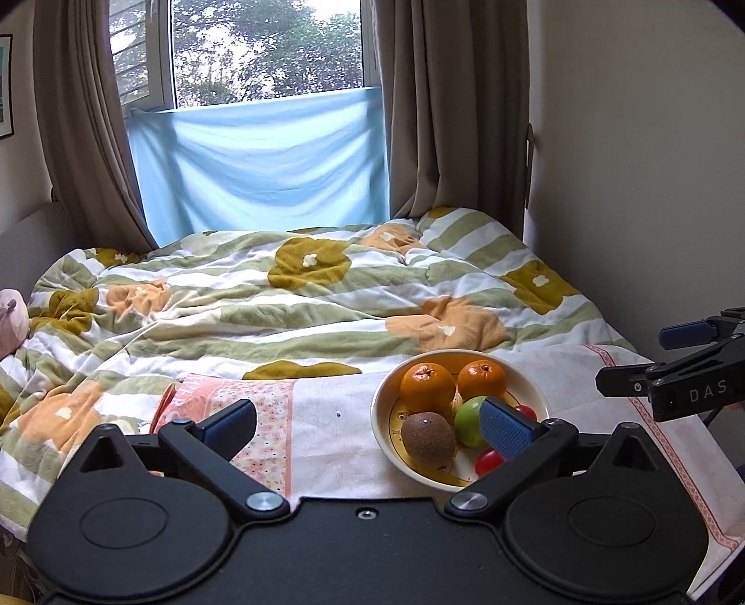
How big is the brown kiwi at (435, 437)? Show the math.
Actual span ≈ 5.1 cm
Edges: (404, 447), (454, 432)
Span in the image = √((454 - 404)² + (447 - 432)²) = 52 px
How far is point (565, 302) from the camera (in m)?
0.821
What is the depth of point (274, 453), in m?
0.355
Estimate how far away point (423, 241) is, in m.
1.247
